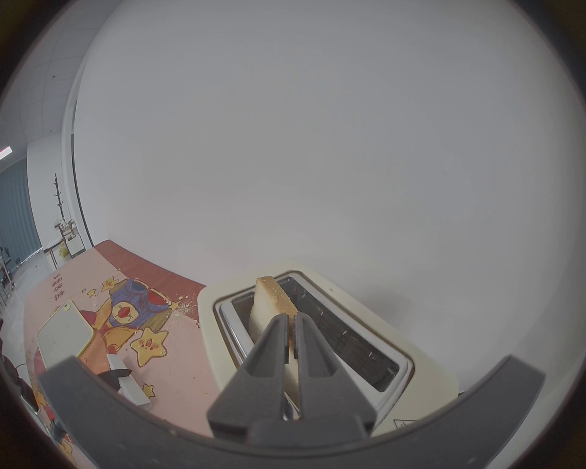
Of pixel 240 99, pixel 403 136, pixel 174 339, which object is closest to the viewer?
pixel 403 136

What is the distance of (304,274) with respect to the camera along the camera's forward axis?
0.175 m

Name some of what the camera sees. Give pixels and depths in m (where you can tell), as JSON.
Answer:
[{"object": "toaster", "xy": [427, 380]}, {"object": "bread", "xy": [267, 304], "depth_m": 0.102}]

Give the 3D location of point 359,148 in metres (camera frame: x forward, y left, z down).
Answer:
(0.167, -0.079, -0.103)

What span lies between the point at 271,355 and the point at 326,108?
233 millimetres

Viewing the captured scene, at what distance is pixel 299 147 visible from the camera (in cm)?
18.5

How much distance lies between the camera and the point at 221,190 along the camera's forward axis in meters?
0.237

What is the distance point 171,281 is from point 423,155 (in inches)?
22.51

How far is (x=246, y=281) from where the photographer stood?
15.9 cm

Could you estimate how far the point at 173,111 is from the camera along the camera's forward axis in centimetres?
20.3

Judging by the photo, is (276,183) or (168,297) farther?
(168,297)

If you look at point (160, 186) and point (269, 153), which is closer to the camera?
point (269, 153)

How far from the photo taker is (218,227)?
26.6 cm

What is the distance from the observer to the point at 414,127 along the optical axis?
13.7cm

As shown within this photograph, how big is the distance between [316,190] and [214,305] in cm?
17.4

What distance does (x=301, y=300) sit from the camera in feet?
0.522

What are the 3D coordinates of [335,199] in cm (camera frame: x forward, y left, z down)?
(19.7, -5.5, -4.5)
